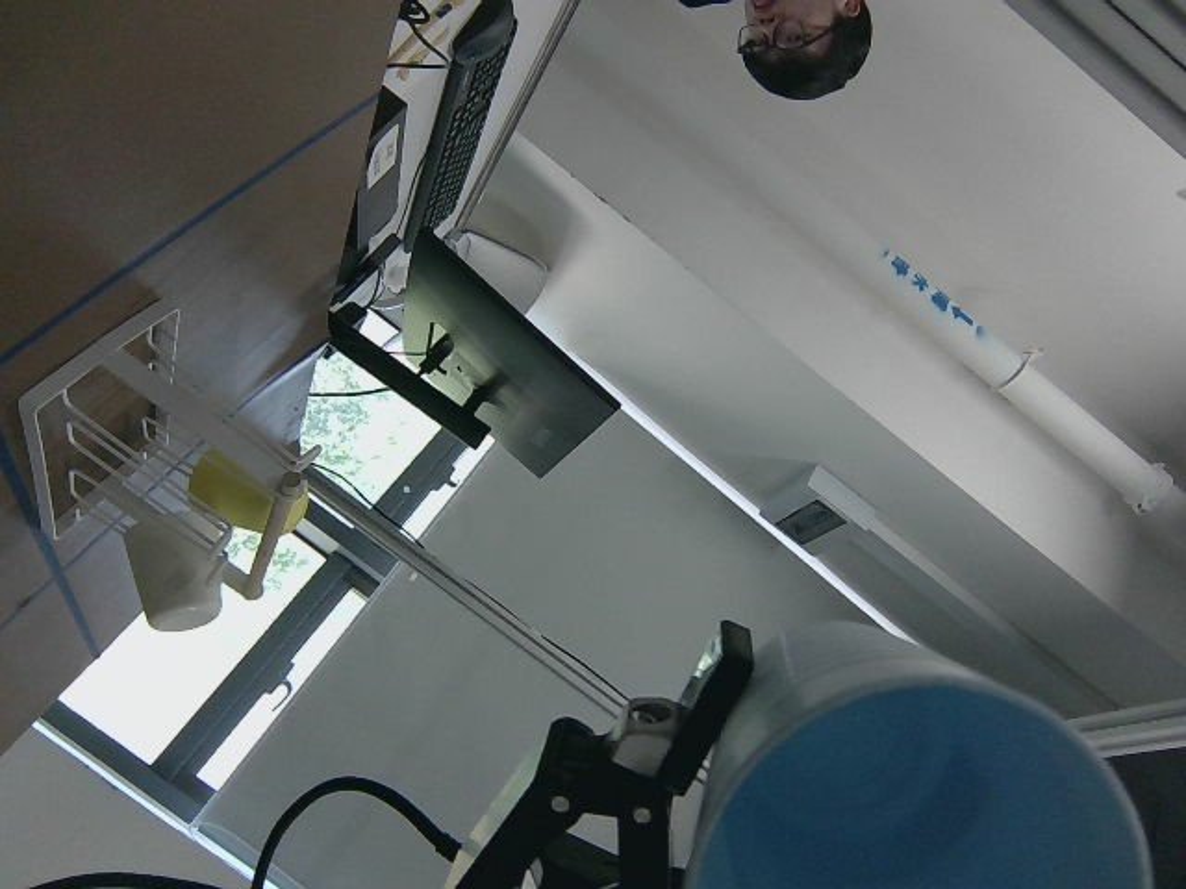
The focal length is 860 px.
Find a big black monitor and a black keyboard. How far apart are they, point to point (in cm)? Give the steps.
Big black monitor: at (484, 375), depth ≈ 120.4 cm
Black keyboard: at (484, 41), depth ≈ 110.9 cm
Offset in the image plane ≈ 42.2 cm
Depth offset = 120.4 - 110.9 = 9.5 cm
Distance = √(offset in the image plane² + depth offset²) = √(42.2² + 9.5²) = 43.3 cm
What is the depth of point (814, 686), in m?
0.231
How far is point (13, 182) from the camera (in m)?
0.436
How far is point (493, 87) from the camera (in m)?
1.291
